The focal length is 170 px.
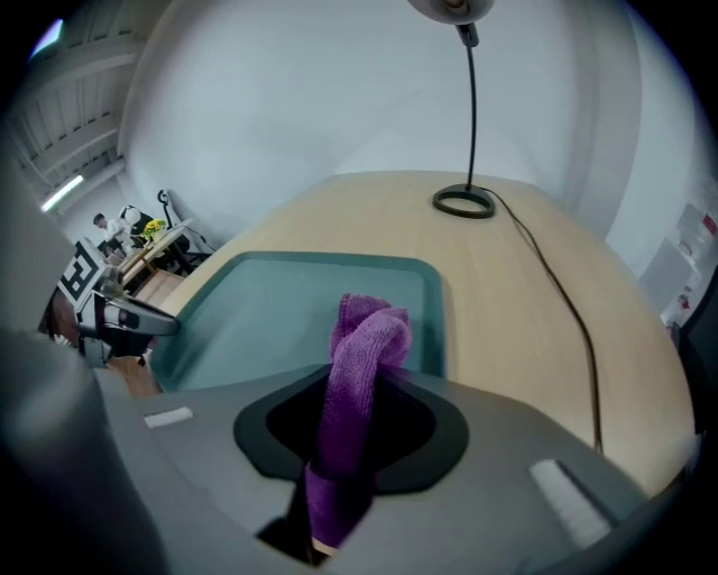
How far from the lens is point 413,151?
617mm

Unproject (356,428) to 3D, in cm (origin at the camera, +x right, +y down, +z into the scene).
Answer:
(-0.1, 7.8, 7.4)

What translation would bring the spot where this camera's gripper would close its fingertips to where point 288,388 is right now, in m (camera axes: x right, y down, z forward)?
(-0.023, -0.007, -0.042)

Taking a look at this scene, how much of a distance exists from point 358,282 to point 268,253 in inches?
6.61

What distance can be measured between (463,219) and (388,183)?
1.053 ft

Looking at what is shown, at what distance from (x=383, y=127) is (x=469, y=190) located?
1.773 feet

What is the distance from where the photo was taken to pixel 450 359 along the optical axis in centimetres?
12.1

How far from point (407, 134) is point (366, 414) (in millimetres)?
899

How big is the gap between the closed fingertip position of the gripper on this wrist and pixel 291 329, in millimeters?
82

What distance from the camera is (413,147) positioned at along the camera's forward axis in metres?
0.61

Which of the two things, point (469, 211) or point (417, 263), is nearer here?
point (417, 263)

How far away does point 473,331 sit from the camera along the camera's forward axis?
133mm

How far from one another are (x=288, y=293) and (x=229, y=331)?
0.09 meters

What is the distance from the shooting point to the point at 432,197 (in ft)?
1.24

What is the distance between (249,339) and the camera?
15.7 centimetres

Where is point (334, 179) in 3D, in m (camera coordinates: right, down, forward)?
(-0.102, -0.464, 0.677)

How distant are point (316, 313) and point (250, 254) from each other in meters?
0.20

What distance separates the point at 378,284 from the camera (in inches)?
7.51

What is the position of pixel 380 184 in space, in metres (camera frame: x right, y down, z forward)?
(0.075, -0.321, 0.500)

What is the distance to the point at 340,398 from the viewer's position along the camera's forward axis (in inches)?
3.13

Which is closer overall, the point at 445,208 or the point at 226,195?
the point at 445,208

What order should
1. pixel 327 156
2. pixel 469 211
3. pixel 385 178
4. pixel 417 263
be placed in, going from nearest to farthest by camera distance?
pixel 417 263, pixel 469 211, pixel 385 178, pixel 327 156

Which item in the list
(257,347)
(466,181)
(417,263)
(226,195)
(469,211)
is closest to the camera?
(257,347)

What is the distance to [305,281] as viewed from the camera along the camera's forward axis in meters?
0.21

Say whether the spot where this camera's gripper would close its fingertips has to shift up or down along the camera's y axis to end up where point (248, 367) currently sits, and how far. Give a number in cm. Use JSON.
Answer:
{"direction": "down", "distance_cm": 2.7}

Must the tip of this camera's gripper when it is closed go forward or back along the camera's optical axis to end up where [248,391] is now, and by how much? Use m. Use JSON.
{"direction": "back", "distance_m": 0.051}

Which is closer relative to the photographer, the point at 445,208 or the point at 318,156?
the point at 445,208
